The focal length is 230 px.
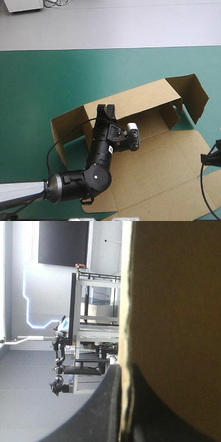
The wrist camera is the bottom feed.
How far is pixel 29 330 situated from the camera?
5.355 metres

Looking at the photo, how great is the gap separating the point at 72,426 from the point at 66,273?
5217 millimetres

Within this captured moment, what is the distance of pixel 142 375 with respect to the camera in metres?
0.101

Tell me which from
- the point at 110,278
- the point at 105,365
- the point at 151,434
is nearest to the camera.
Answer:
the point at 151,434

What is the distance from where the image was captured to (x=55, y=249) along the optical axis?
4764mm

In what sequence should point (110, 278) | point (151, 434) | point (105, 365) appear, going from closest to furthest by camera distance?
point (151, 434) < point (105, 365) < point (110, 278)

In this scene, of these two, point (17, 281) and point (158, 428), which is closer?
point (158, 428)

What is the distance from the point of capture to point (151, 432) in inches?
2.47

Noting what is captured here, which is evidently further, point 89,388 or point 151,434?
point 89,388

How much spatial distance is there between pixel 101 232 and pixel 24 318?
2.543m

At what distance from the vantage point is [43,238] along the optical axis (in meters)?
4.697

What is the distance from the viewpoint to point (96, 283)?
244.6 cm

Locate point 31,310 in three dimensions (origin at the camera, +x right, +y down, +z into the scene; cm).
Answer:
(-175.2, -46.4, 520.7)

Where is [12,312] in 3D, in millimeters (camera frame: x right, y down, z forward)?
(-2163, -430, 5198)

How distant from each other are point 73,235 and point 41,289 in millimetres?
1352

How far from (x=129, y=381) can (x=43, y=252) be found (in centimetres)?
516.7

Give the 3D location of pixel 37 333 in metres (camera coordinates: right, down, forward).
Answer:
(-1.690, 0.043, 5.388)

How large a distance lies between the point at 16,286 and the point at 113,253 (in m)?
2.213

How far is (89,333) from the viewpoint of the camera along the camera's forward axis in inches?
111.55

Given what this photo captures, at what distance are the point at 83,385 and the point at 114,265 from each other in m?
2.815

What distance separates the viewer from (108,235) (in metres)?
4.749

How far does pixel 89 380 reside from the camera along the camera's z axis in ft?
10.900

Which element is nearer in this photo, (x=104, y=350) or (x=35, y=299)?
(x=104, y=350)
